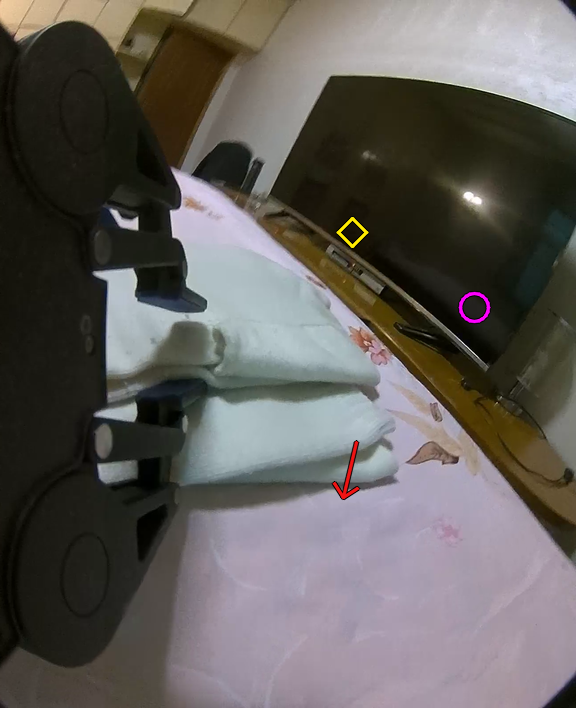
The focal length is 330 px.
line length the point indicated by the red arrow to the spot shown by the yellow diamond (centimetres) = 99.9
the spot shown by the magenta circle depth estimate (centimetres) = 68.7
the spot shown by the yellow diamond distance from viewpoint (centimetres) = 101.7
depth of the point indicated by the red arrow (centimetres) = 16.9
